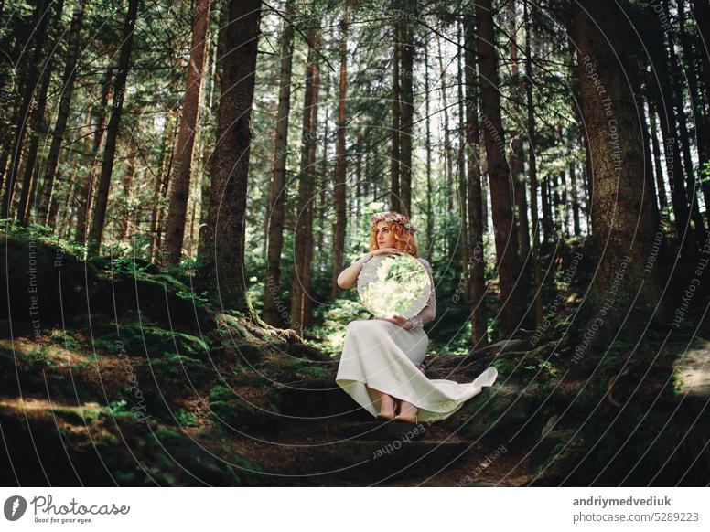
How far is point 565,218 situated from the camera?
69.6 ft

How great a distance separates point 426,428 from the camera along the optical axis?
546 cm

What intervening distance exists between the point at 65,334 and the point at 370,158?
12862 millimetres

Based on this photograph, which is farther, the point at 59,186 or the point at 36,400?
the point at 59,186

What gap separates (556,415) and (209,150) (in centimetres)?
1265

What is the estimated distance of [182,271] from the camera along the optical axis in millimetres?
7256

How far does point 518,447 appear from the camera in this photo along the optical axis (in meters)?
5.17

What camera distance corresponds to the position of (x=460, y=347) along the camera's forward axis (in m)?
15.7

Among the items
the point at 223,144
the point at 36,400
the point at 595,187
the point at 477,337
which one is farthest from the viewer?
the point at 477,337

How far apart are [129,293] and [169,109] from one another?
8.87 meters

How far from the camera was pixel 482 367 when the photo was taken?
714cm

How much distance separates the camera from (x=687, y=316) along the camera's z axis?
721 centimetres

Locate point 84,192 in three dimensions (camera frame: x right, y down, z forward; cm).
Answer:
(-1035, -282, 1947)

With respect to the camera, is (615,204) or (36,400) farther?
(615,204)

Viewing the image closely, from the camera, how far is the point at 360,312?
19.3m

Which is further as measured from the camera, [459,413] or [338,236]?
[338,236]

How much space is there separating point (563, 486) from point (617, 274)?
2655 millimetres

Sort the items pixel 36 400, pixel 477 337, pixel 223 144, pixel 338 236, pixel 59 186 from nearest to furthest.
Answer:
pixel 36 400 → pixel 223 144 → pixel 477 337 → pixel 59 186 → pixel 338 236

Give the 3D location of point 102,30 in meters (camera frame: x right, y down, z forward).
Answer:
(-5.45, -5.09, 10.99)

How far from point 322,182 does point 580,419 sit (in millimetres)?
13039

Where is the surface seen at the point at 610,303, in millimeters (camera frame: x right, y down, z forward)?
(2837, 421, 5685)

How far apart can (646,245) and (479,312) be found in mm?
5790

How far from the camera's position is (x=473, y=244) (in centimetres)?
1483
